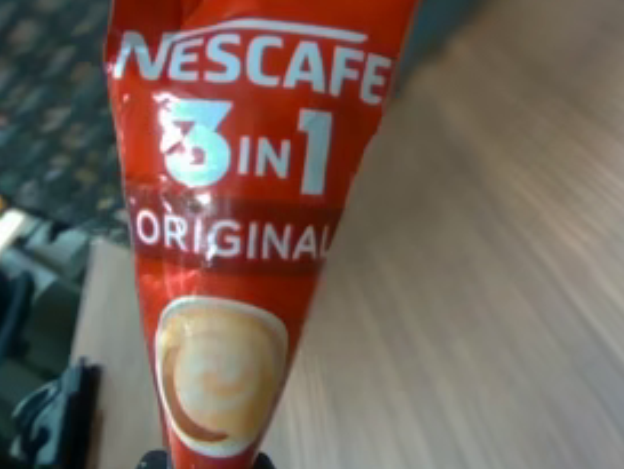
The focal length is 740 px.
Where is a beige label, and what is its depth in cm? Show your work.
Pixel: (220, 339)
Endpoints: (221, 300), (221, 456)
Apparent size = 456 − 300 = 156 px
True size ≈ 1.7 cm
Depth = focal length × true size ÷ apparent size = 740 × 1.7 ÷ 156 = 8.1 cm
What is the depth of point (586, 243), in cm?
28.3
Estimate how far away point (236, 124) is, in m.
0.07
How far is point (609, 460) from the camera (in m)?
0.23
